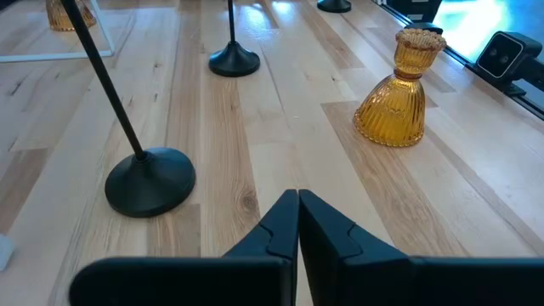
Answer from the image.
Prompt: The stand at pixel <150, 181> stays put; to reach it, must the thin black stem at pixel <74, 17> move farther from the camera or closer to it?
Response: farther

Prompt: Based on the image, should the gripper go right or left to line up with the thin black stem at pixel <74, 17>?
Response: left

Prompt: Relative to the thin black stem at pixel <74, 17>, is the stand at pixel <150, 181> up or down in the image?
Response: down

